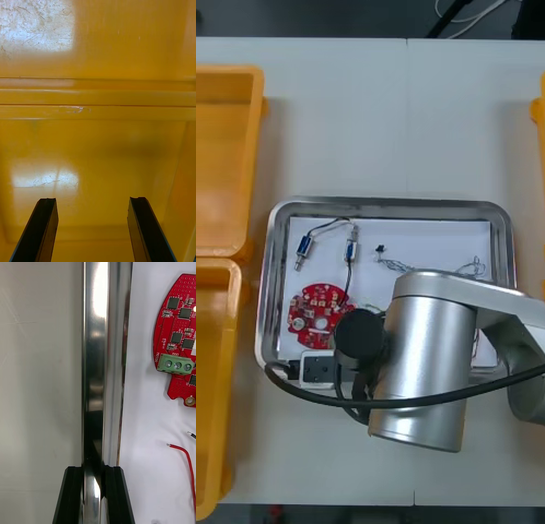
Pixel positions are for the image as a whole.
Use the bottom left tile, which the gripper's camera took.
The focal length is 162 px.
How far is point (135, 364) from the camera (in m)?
0.103
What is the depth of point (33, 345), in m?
0.103
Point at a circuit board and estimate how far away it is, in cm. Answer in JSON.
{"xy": [179, 344], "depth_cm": 9.6}
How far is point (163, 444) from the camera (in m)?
0.117
